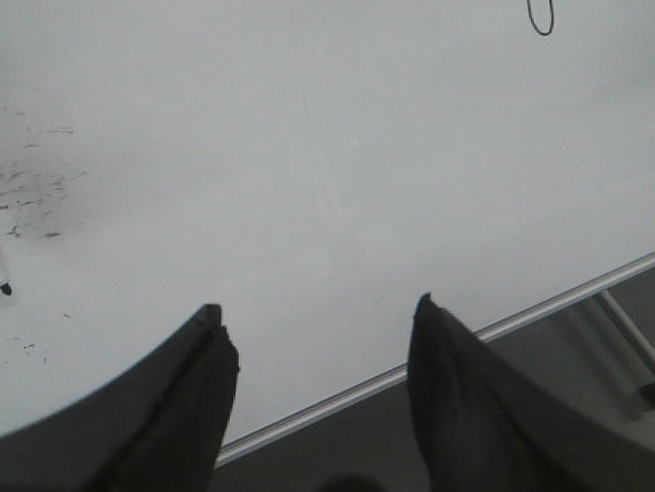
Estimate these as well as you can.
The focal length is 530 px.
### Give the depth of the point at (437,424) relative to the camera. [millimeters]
103 millimeters.

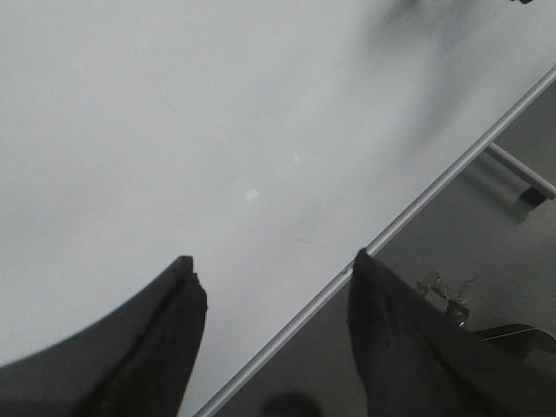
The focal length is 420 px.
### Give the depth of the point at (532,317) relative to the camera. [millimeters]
1066 millimeters.

